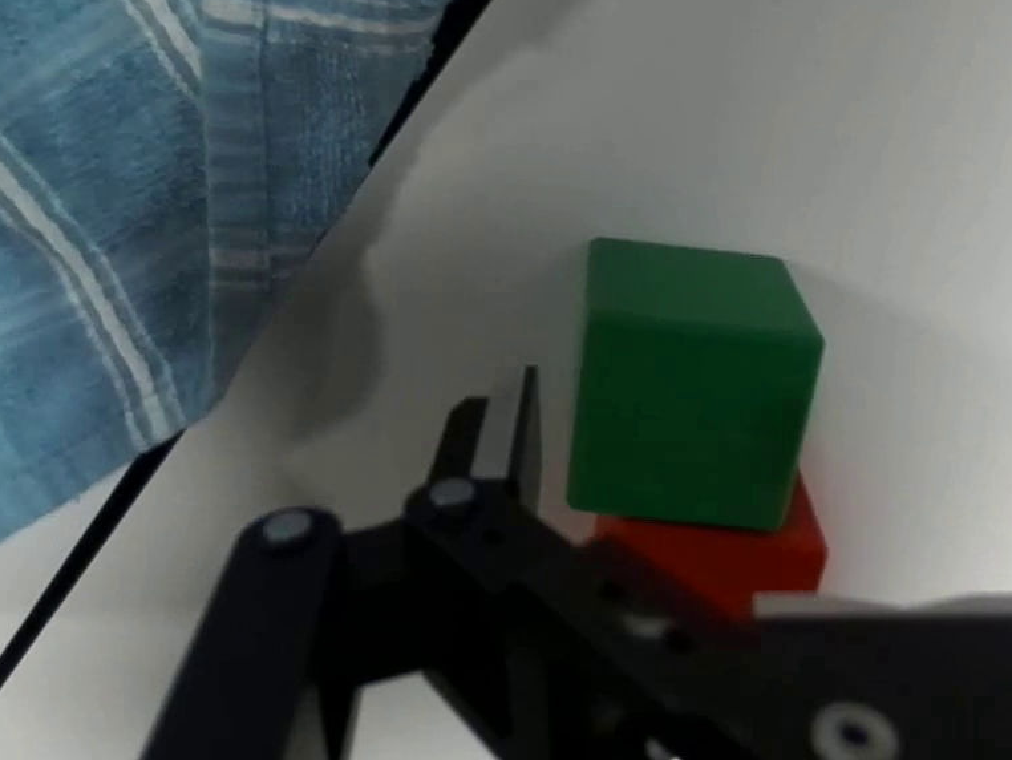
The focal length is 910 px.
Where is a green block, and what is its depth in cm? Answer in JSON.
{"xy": [703, 343], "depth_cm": 18.6}
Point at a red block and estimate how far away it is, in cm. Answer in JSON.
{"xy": [727, 562], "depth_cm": 20.6}
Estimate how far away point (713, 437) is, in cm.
19.5
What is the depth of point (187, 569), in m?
0.272
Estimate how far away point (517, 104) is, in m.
0.218
